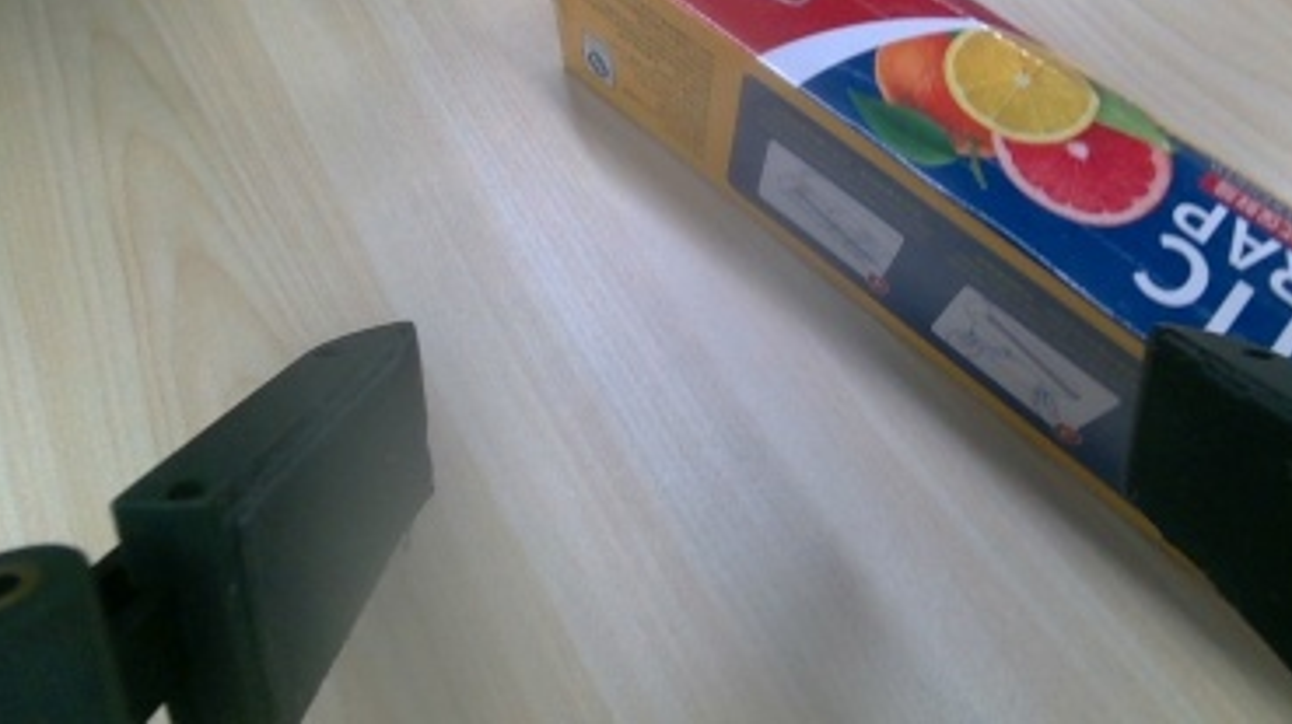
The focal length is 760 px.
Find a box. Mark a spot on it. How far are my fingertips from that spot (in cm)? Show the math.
Where the fingertips would meet: pixel (766, 348), depth ≈ 11.2 cm
Box: pixel (989, 197), depth ≈ 14.2 cm
Ahead = object depth − fingertip depth = 14.2 − 11.2 = 3.0 cm
Right of the fingertips ≈ 4.4 cm
Down from the fingertips ≈ -2.6 cm
Straight-line distance = √(ahead² + right² + down²) = √(3.0² + 4.4² + (-2.6)²) = 5.9 cm
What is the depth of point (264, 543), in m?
0.062
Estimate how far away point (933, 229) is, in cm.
15.2
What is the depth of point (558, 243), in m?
0.192
